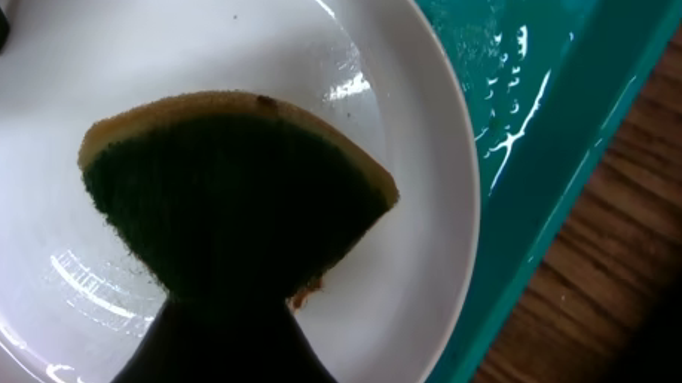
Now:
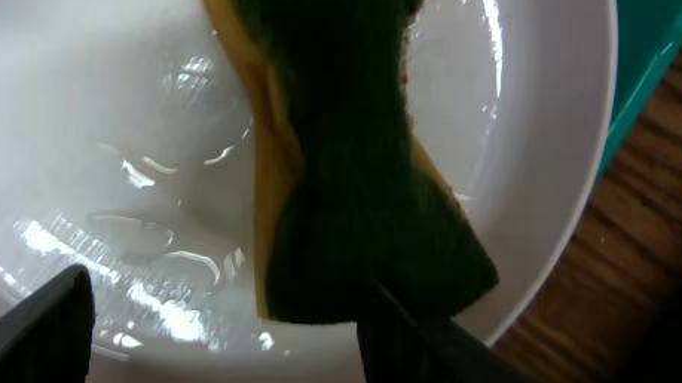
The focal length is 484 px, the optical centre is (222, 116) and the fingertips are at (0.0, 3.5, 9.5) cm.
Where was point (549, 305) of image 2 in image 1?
[519, 353]
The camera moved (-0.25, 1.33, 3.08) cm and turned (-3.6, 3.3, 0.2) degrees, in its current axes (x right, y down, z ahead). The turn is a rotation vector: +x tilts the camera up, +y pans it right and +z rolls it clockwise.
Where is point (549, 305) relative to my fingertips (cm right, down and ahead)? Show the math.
Same point in image 1: (519, 353)
Lens distortion: small
With the camera's turn undone = (519, 353) rotated by (3.6, -3.3, -0.2) degrees = (475, 309)
Parallax in x = 475 - 549 = -74 px
Pixels from centre = 475 - 222 = 253 px
Depth = (focal length * move right - pixels from centre * move ahead) / parallax = (484 * (-0.25) - 253 * 3.08) / (-74) = (-121 - 779.24) / (-74) = -900.24 / (-74) = 12.2 cm
Right of the camera = (x - centre x) * depth / focal length = (549 - 222) * 12.2 / 484 = 8.2 cm
Down from the camera = (y - centre y) * depth / focal length = (305 - 116) * 12.2 / 484 = 4.8 cm
Offset = (right, down, depth) - fingertips = (8.2, 4.8, 12.2) - (0.0, 3.5, 9.5) = (8.2, 1.3, 2.7) cm
Would closing now pinch that exact spot? no
